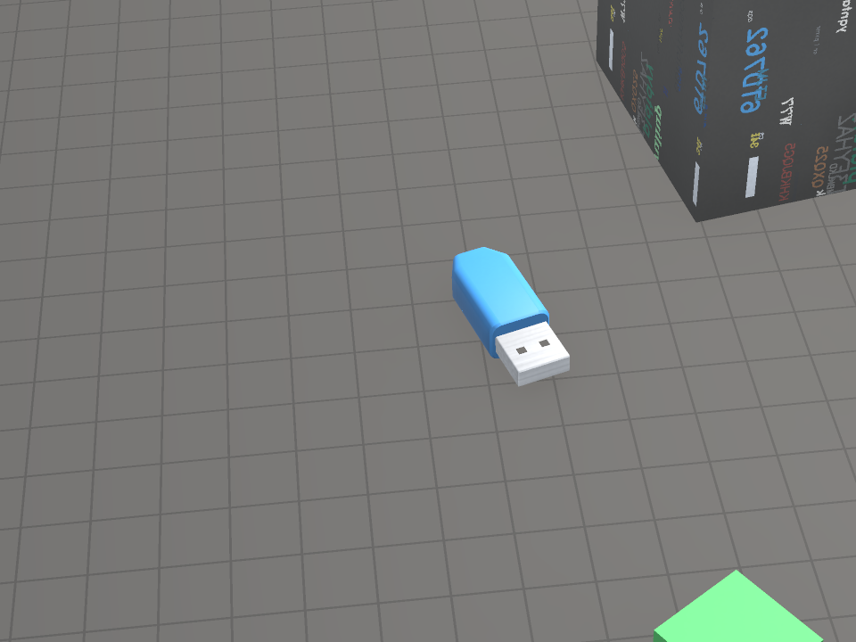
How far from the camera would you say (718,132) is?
40.4 cm

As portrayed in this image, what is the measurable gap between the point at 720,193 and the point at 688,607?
0.131 m

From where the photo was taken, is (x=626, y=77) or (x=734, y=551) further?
(x=626, y=77)

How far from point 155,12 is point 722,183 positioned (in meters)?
0.172

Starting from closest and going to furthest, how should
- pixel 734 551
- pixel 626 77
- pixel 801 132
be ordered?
1. pixel 734 551
2. pixel 801 132
3. pixel 626 77

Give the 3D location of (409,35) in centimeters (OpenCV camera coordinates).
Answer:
(-0.5, -7.6, 48.3)

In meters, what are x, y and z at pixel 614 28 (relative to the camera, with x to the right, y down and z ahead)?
(0.046, -0.072, 0.449)

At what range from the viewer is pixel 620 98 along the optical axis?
1.498 ft

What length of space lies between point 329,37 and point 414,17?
2.4 centimetres

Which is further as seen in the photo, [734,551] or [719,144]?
[719,144]

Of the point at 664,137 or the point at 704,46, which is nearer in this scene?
the point at 704,46

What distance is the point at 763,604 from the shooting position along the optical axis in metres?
0.313

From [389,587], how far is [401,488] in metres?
0.025

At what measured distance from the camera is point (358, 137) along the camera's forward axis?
1.478ft

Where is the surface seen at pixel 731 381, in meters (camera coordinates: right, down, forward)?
(0.064, 0.013, 0.383)

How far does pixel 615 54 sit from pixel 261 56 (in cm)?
9.5

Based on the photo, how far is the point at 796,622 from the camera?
1.018 ft

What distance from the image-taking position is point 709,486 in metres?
0.361

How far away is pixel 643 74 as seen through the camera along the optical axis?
435mm

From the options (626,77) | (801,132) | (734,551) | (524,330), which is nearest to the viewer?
(734,551)

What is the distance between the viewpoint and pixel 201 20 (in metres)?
0.492

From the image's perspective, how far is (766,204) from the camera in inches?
16.64

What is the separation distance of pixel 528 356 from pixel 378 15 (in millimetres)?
147
